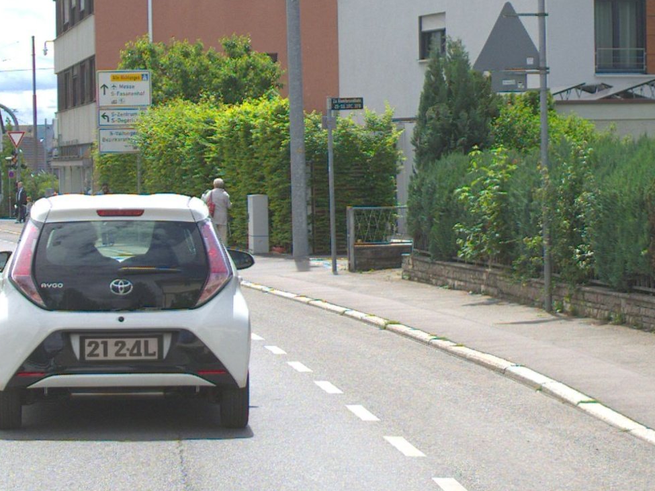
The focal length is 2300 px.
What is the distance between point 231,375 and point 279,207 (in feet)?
109

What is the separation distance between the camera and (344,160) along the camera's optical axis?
44911mm

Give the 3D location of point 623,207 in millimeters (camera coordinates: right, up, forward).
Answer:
(2961, 384, 23163)

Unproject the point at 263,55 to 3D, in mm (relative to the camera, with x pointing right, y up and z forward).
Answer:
(-1916, 5681, 69179)

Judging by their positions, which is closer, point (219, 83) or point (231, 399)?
point (231, 399)

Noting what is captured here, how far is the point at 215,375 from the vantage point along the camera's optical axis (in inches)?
531

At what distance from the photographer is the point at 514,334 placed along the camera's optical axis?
22.5m

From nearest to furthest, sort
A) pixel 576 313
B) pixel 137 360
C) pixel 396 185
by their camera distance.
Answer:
1. pixel 137 360
2. pixel 576 313
3. pixel 396 185

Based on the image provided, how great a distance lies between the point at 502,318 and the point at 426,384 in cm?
716

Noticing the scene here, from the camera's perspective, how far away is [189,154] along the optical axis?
56.8 meters

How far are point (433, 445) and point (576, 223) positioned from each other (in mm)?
11197

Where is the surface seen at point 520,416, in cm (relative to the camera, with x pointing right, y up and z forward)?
(130, -115, 1560)

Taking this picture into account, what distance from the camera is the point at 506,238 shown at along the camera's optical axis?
28.0 m

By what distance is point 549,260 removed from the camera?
2657 centimetres

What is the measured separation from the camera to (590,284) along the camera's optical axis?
24.6 m

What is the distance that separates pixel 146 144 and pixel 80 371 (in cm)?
4964

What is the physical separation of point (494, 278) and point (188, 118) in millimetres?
28327

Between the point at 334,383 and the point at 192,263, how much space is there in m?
4.64

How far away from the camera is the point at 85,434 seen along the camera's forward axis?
14.4m

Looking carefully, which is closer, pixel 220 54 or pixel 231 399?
pixel 231 399

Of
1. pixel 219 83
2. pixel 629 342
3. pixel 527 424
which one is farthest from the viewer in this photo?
pixel 219 83

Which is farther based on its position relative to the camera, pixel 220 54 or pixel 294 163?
pixel 220 54

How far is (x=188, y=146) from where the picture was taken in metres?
56.9
